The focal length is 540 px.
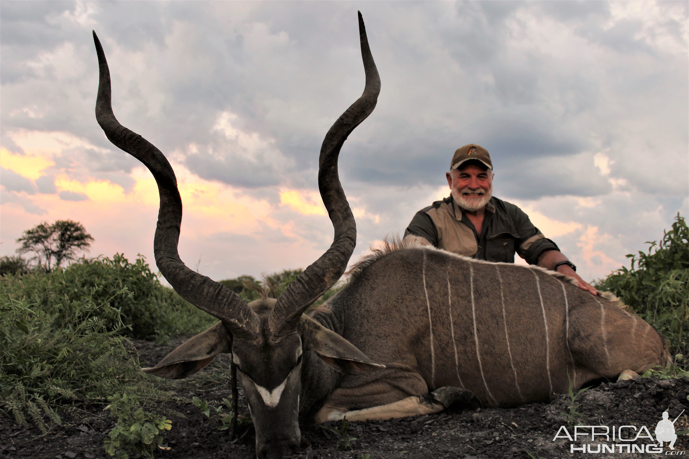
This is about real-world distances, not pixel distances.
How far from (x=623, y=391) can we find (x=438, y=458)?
1427mm

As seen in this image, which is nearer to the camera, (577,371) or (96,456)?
(96,456)

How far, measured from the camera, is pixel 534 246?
5785 millimetres

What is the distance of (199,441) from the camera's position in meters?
3.31

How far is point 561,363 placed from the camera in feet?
13.7

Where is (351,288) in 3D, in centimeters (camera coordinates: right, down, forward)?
(6, 48, 434)

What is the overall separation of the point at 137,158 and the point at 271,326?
1501 millimetres

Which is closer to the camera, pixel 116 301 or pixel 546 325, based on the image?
pixel 546 325

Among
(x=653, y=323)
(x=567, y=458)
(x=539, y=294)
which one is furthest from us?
(x=653, y=323)

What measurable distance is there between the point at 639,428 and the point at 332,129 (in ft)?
8.50

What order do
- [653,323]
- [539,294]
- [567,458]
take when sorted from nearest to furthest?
[567,458] < [539,294] < [653,323]

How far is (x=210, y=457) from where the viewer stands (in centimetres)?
305

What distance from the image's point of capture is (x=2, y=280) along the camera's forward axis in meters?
6.01

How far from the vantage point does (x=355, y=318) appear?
4137 mm

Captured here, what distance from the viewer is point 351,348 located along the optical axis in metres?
3.22

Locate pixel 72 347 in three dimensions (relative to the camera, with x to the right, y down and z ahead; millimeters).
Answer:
(-2218, 965, 4395)

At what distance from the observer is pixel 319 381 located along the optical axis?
12.1 feet

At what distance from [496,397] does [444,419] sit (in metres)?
0.66

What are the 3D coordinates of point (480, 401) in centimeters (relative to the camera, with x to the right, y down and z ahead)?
(103, 131, 411)

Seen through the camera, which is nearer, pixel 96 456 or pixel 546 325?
pixel 96 456

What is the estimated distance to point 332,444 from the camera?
3.21 meters

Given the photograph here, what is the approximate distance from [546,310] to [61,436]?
3.57 metres

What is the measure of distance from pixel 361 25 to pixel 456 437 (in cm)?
301
